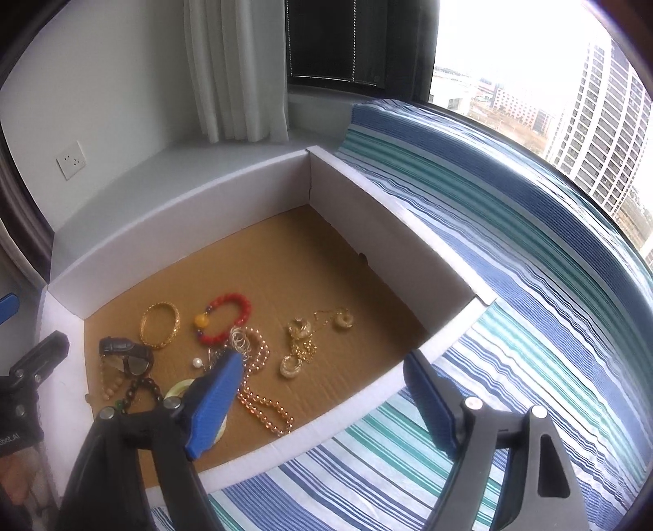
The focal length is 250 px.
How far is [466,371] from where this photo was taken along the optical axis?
0.219m

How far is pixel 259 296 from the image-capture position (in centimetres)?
27.9

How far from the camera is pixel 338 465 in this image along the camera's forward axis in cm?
16.7

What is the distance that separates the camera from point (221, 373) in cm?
8.9

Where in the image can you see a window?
(571, 82)

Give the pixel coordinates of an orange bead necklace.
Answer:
(261, 400)

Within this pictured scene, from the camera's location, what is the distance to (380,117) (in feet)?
1.283

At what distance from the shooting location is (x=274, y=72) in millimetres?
402

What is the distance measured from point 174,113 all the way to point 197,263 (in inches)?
21.53

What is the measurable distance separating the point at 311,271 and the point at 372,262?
0.244 ft

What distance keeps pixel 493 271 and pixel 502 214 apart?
0.125 meters

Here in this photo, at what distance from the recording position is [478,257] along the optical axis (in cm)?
32.3

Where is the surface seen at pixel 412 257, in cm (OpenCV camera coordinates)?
(8.6, -1.8, 23.0)

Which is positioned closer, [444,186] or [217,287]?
[217,287]

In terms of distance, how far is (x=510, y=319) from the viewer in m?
0.257

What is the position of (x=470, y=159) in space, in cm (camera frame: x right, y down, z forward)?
(24.8, -19.6, 33.5)

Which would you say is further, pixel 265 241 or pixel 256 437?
pixel 265 241

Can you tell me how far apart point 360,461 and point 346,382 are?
0.254 ft

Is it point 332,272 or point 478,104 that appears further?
point 478,104
